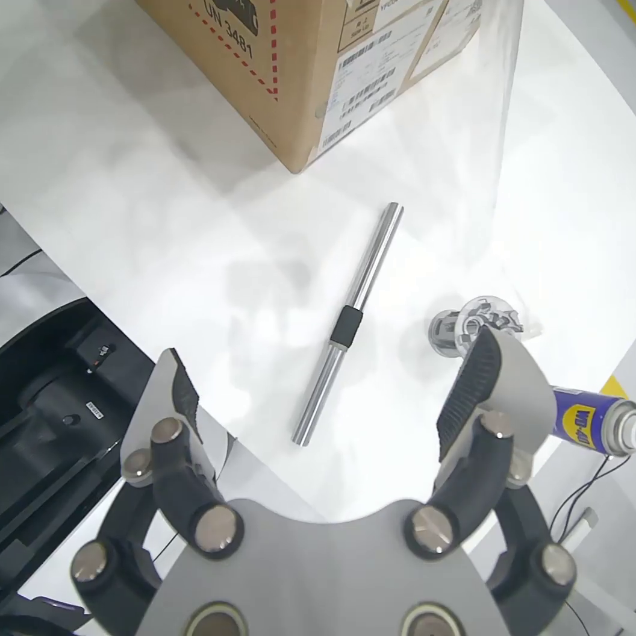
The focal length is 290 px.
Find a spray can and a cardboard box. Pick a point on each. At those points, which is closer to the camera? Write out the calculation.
Spray can: at (607, 424), depth ≈ 20.0 cm
Cardboard box: at (305, 69), depth ≈ 14.6 cm
Depths: 14.6 < 20.0
Answer: cardboard box
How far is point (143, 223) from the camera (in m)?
0.235
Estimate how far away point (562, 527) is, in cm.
101.3
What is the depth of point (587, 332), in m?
0.305
